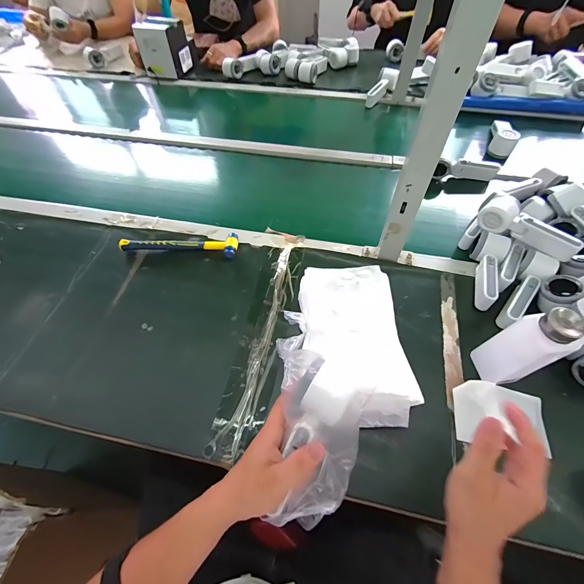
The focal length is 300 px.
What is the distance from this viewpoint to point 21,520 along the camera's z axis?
59.5cm

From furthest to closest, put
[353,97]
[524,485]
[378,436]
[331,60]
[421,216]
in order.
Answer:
[331,60], [353,97], [421,216], [378,436], [524,485]

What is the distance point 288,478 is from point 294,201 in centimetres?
58.3

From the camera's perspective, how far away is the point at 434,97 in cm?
36.1

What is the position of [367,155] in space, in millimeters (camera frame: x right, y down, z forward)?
(202, -366, 813)

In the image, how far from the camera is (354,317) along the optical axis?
0.486 meters

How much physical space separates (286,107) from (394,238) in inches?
55.79

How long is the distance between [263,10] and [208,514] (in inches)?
64.38

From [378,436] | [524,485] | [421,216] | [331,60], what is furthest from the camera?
[331,60]

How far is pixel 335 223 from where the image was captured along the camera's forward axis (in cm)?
71.5

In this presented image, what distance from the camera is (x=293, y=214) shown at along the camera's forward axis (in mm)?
710

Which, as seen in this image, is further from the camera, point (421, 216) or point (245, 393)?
point (421, 216)

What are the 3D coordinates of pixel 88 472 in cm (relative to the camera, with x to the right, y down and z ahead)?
(-72.5, 64.2, 107.5)

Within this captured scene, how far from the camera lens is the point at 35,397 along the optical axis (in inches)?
18.71

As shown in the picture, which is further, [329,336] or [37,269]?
[37,269]

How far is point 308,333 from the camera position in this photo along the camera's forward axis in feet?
1.563

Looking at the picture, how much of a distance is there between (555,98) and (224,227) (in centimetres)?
101.2

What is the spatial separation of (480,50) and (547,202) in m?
0.460

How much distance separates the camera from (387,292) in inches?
20.17

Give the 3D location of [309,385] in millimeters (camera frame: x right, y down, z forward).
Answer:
(18, 97, 315)

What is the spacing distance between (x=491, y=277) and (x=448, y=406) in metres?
0.247

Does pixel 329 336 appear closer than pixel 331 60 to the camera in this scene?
Yes

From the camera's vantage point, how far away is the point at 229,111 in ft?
4.761
